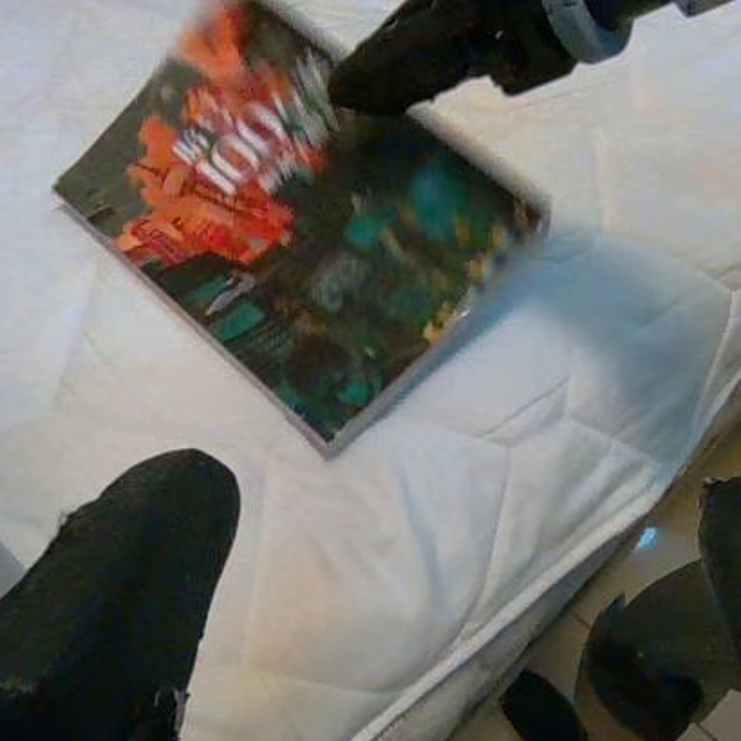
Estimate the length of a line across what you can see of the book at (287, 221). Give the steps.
Real span ≈ 13.0 cm
Edge pixels: (199, 326), (376, 118)
Apparent span = √((376 - 199)² + (326 - 118)²) = 273 px
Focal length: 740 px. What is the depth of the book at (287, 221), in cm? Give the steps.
Distance from the camera = focal length · real span / apparent span = 740 · 13.0 / 273 = 35.2 cm
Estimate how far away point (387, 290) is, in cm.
34.5
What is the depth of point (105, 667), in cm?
6.5
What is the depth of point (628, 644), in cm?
53.3
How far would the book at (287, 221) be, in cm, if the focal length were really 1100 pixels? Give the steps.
Distance from the camera = focal length · real span / apparent span = 1100 · 13.0 / 273 = 52.4 cm
